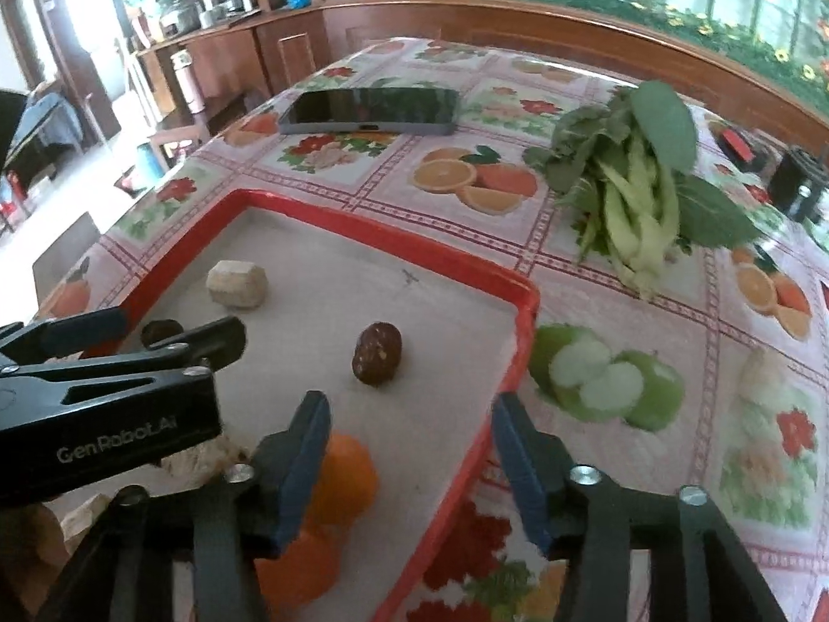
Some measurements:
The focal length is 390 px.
**Question:** Does a 40 millimetres opening suffice to grasp the brown speckled fruit @ (377, 353) across its width?
A. Yes B. No
**Answer:** A.

